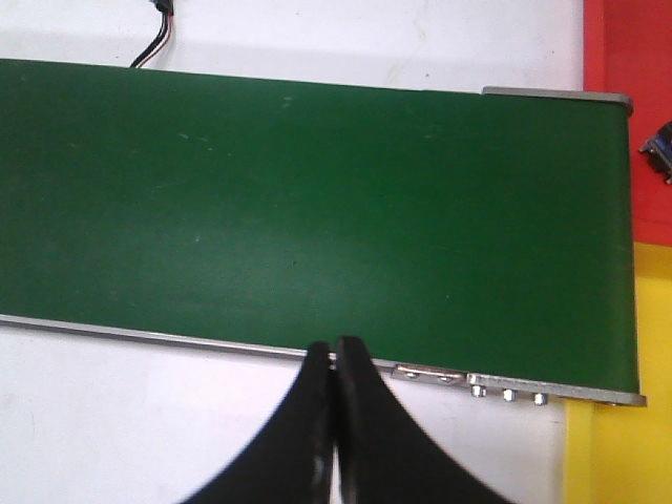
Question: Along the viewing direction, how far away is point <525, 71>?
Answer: approximately 368 millimetres

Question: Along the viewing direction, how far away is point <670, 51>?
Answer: approximately 368 millimetres

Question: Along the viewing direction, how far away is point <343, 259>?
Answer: approximately 262 millimetres

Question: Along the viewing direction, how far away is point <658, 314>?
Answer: approximately 309 millimetres

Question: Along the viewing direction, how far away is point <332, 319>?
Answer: approximately 252 millimetres

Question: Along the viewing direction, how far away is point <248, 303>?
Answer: approximately 257 millimetres

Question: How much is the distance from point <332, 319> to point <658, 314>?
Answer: approximately 202 millimetres

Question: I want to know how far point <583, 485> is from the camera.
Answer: approximately 265 millimetres

